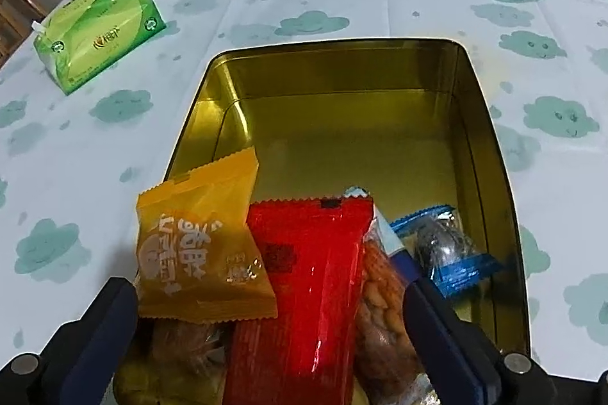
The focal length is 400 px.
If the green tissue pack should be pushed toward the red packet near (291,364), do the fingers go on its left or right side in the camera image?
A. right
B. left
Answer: B.
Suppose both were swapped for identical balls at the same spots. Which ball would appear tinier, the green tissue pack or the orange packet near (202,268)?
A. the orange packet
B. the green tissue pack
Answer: B.
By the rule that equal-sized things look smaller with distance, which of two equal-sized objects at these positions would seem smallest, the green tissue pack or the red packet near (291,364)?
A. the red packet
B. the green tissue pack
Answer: B.
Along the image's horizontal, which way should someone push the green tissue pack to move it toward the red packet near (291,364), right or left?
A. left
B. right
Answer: B.
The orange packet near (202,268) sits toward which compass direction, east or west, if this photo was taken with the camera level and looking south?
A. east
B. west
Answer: A.
